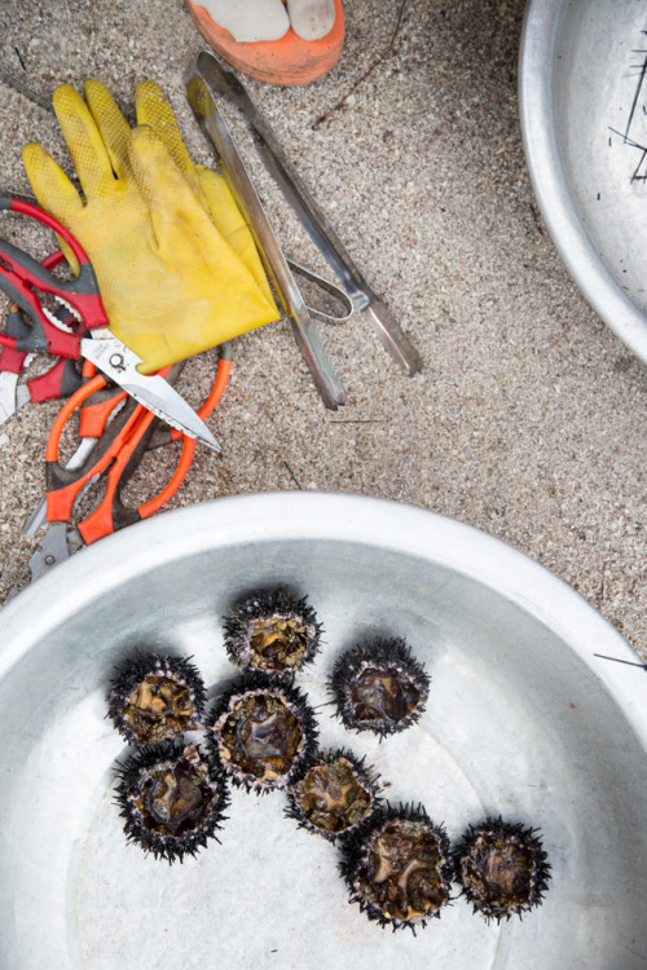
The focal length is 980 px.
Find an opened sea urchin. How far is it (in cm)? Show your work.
Position in the image: (399, 867)
Opposite edges: (390, 806), (414, 931)
Size in pixels = √((414 - 390)² + (931 - 806)²) = 127 px
Real size ≈ 8.7 cm
Distance from the camera = focal length · real size / size in pixels = 980 · 8.7 / 127 = 67.1 cm
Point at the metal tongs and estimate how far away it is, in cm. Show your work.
Position in the image: (306, 214)
Opposite edges: (197, 58), (409, 374)
Size in pixels = √((409 - 197)² + (374 - 58)²) = 381 px
Real size ≈ 27.7 cm
Distance from the camera = focal length · real size / size in pixels = 980 · 27.7 / 381 = 71.2 cm
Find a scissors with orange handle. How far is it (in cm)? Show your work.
Position in the image: (115, 454)
Opposite edges: (51, 521), (227, 345)
Size in pixels = √((227 - 51)² + (521 - 345)²) = 249 px
Real size ≈ 17.3 cm
Distance from the camera = focal length · real size / size in pixels = 980 · 17.3 / 249 = 68.1 cm
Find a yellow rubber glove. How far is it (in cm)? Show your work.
Position in the image: (145, 233)
Opposite edges: (54, 93), (218, 342)
Size in pixels = √((218 - 54)² + (342 - 93)²) = 298 px
Real size ≈ 20.9 cm
Distance from the camera = focal length · real size / size in pixels = 980 · 20.9 / 298 = 68.7 cm
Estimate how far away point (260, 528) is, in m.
0.616
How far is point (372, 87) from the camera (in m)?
0.725
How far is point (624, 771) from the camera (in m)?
0.652
